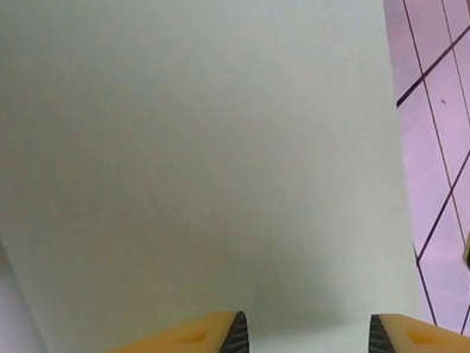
The sheet at column 186, row 88 is located 2.1 inches from the end effector's fingertips.
